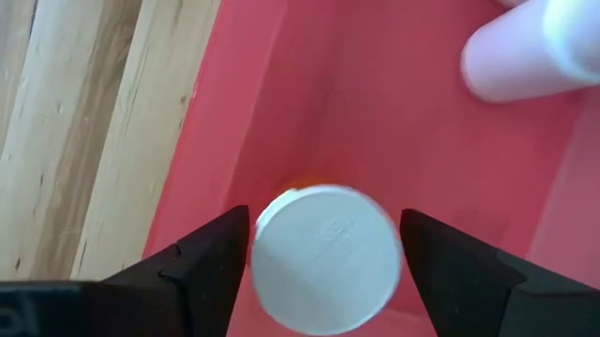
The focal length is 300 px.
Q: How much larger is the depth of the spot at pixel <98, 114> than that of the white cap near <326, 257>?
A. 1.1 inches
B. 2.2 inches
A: B
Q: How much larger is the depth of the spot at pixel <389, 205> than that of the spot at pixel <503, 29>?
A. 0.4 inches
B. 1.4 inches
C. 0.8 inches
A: B
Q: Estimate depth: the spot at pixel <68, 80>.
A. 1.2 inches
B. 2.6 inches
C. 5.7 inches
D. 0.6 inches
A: C
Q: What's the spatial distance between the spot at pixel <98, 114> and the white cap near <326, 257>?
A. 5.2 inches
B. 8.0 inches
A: A
